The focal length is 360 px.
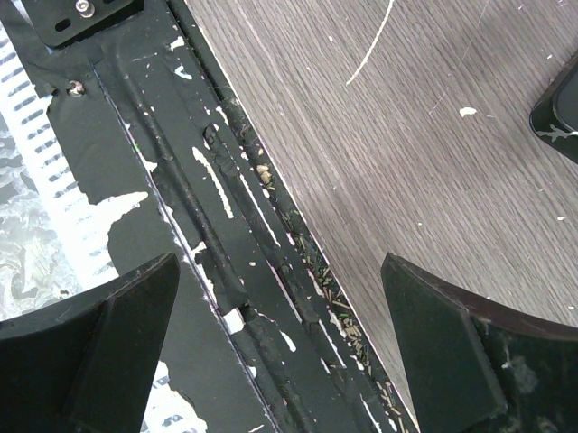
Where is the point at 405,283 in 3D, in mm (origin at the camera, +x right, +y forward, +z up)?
(43, 124, -22)

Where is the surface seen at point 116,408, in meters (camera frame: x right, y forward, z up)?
(-0.046, 0.097, -0.052)

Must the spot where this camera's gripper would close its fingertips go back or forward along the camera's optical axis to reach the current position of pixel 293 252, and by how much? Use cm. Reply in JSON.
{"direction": "forward", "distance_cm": 6.0}

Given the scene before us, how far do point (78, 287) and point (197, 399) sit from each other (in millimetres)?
98

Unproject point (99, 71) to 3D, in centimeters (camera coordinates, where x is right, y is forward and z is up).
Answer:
(-11.8, 22.5, 9.5)

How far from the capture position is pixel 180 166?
21.7 cm

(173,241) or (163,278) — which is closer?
(163,278)

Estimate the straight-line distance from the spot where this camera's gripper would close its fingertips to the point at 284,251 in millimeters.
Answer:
60

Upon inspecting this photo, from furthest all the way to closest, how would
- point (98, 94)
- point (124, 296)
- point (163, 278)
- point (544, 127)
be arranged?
point (98, 94) > point (544, 127) > point (163, 278) > point (124, 296)

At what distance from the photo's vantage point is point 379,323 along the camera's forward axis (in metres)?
0.20

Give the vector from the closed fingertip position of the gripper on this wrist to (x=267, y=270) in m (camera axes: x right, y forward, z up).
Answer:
(-0.007, 0.059, -0.011)

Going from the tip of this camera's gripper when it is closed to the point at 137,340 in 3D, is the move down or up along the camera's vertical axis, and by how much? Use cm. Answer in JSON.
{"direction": "down", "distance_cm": 2.0}

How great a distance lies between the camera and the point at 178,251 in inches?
8.32

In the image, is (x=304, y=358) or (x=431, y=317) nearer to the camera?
(x=431, y=317)

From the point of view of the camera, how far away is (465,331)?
0.08 m

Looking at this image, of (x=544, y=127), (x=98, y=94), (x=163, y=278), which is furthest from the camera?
(x=98, y=94)

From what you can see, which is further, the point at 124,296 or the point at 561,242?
the point at 561,242

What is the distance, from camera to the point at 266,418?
0.20 m

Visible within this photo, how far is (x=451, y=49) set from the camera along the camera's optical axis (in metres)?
0.21

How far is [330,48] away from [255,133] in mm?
70

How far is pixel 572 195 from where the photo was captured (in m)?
0.20

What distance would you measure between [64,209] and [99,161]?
0.04 m

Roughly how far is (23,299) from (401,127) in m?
0.25

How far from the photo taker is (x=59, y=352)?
73 millimetres

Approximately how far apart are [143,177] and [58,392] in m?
0.16

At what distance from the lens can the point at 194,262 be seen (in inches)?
8.29

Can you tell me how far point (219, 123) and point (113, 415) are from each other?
168 millimetres
